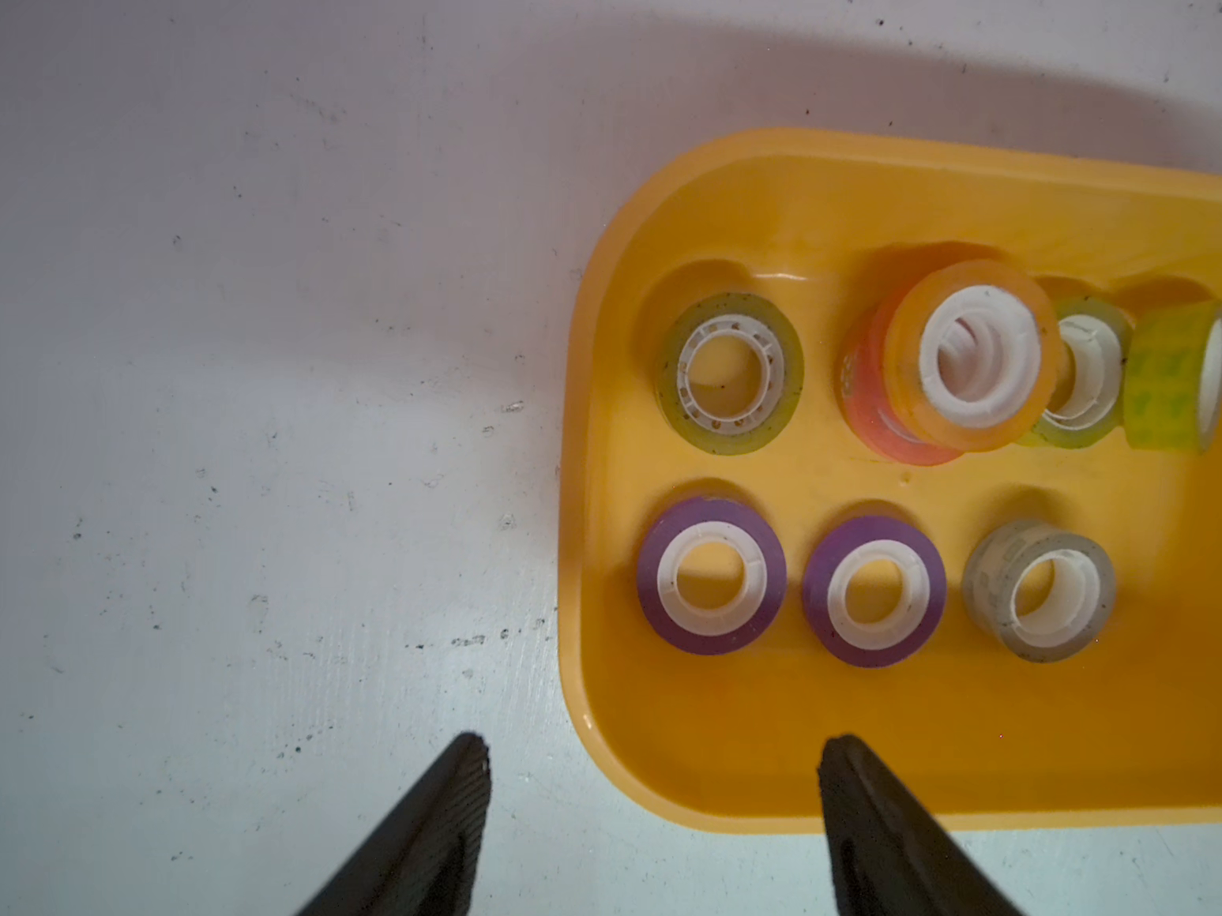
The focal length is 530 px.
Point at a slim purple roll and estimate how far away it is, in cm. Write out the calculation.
Location: (694, 511)
Edges: (711, 497), (711, 655)
Apparent size = 655 - 497 = 158 px
Real size ≈ 5.4 cm
Distance = focal length × real size / apparent size = 530 × 5.4 / 158 = 18.1 cm
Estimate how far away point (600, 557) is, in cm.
18.8
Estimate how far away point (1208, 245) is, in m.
0.156
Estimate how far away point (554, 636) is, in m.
0.197
